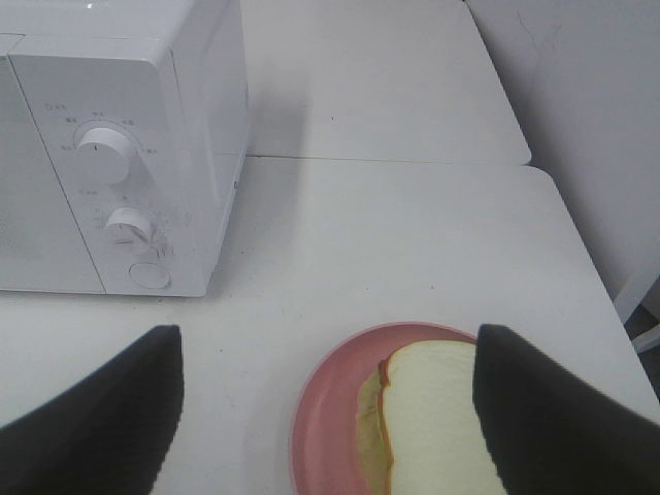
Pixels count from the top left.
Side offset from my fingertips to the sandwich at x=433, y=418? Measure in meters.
0.078 m to the right.
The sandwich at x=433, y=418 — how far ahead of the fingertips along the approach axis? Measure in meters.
0.195 m.
